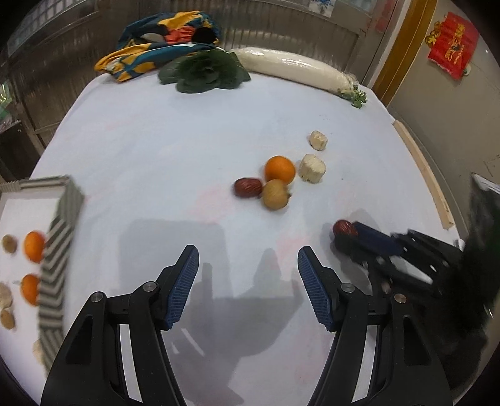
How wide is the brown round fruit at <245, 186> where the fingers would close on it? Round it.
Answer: roughly 0.02m
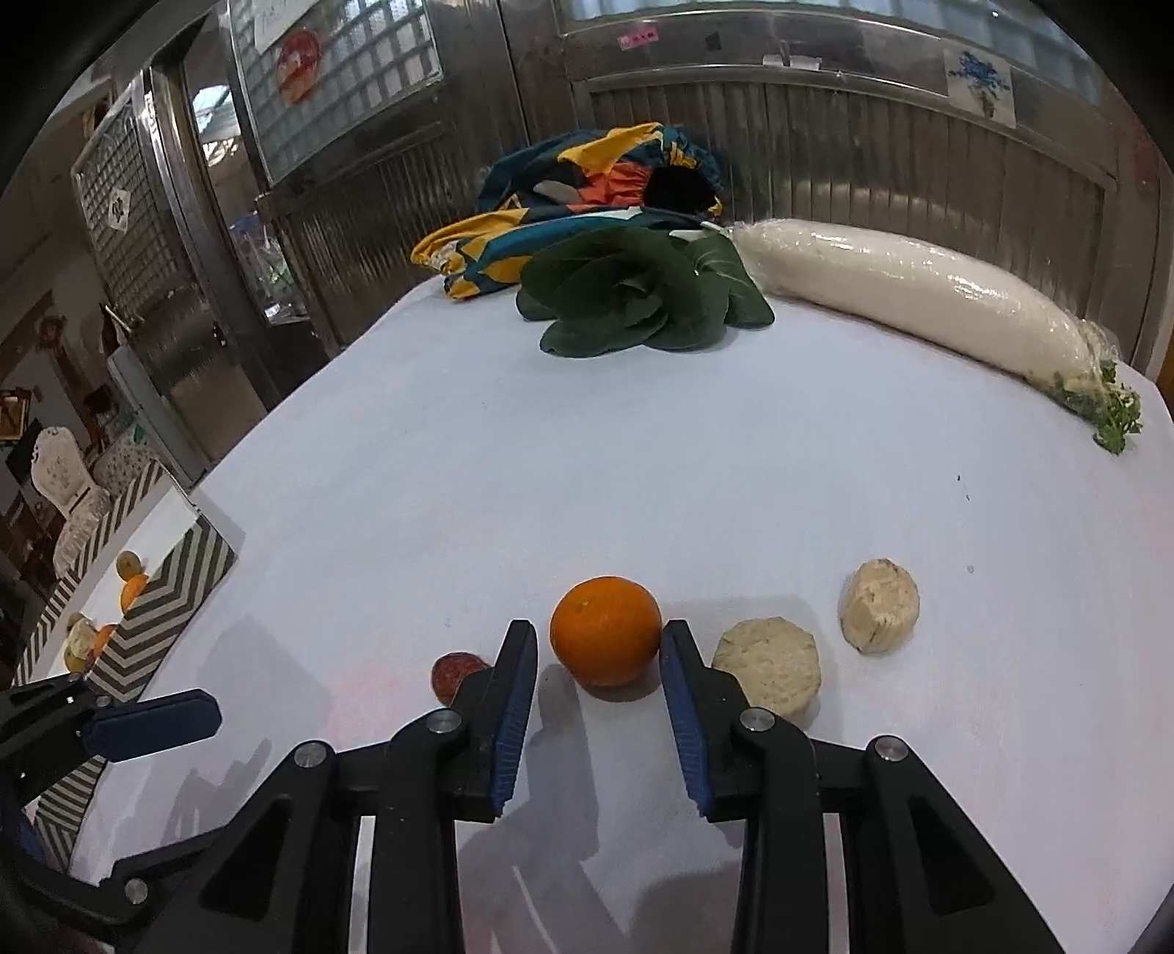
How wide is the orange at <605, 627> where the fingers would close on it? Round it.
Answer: roughly 0.03m
